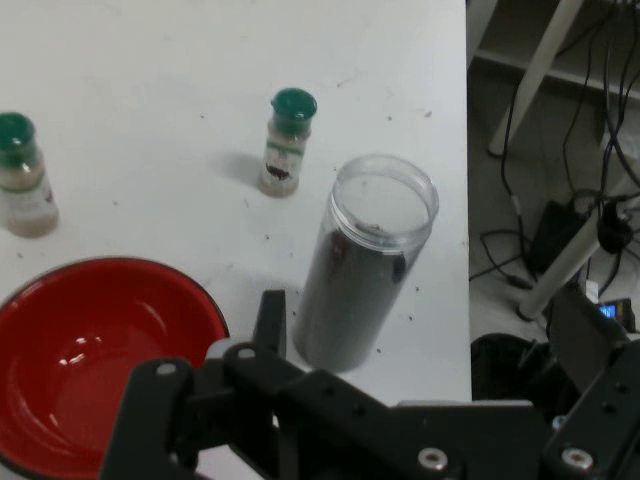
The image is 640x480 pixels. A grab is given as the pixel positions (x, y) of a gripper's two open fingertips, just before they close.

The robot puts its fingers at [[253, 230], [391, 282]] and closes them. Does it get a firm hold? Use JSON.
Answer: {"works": false, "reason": "slips"}

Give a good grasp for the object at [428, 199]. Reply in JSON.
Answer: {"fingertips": [[309, 205], [440, 254]]}

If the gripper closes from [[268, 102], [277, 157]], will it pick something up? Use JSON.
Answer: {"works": true}

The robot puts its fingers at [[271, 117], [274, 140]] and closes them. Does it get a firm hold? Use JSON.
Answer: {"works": false, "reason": "finger_hits_object"}

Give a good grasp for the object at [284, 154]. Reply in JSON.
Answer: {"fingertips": [[255, 122], [323, 135]]}

